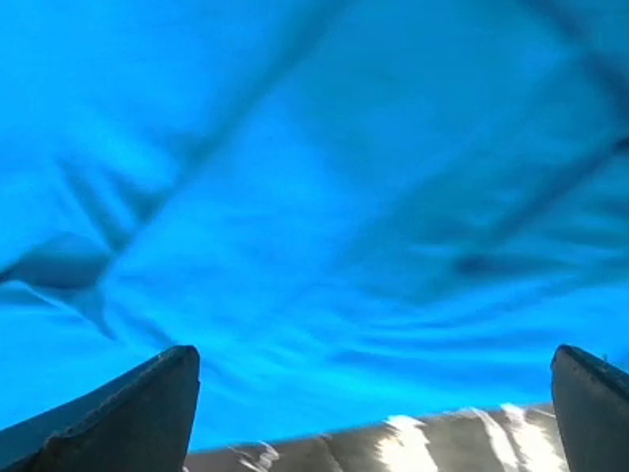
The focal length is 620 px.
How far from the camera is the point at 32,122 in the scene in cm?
22.5

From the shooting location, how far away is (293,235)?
0.20m

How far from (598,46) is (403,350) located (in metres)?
0.11

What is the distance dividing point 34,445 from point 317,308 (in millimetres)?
120

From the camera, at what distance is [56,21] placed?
202 mm

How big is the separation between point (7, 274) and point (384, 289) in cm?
17.0

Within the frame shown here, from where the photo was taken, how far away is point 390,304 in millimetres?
202

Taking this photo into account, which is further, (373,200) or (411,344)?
(411,344)

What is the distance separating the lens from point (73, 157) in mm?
225

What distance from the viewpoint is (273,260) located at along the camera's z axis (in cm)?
20.0

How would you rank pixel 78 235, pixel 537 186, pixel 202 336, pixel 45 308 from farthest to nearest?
pixel 45 308, pixel 78 235, pixel 202 336, pixel 537 186

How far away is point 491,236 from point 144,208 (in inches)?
4.65

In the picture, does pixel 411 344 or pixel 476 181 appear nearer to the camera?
pixel 476 181

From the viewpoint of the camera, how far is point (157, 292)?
0.22 m

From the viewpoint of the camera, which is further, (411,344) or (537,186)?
(411,344)

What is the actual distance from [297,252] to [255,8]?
7.1cm

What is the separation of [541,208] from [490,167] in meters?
0.02

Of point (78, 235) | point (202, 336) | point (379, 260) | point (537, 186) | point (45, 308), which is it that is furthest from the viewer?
point (45, 308)

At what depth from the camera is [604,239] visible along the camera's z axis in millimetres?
169

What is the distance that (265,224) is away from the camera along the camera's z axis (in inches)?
7.78

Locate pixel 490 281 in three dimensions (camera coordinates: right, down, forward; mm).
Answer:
(54, 14, 186)

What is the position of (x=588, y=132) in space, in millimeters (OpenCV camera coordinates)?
(71, -27, 156)

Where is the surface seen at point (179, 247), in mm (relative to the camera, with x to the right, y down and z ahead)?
(-44, 4, 211)
